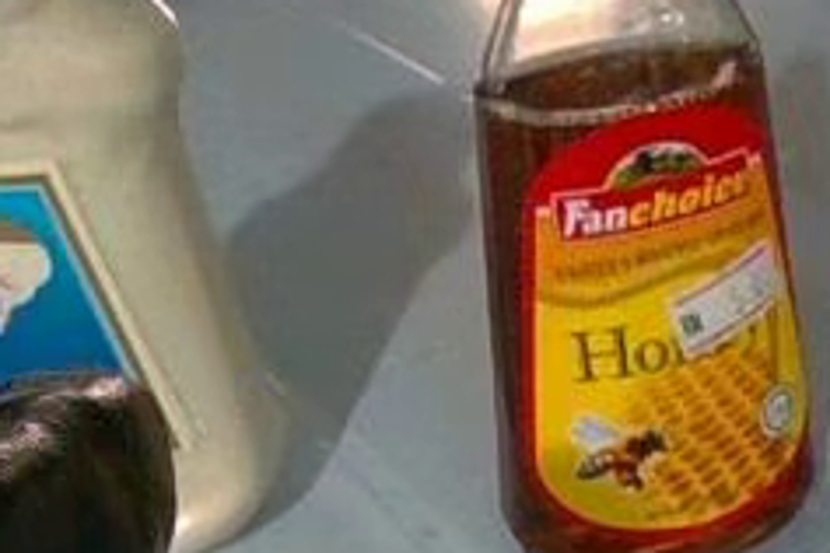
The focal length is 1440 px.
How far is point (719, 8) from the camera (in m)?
0.214
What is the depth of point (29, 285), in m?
0.233
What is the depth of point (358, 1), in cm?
53.8
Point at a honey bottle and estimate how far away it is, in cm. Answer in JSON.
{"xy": [639, 229], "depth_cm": 21.7}
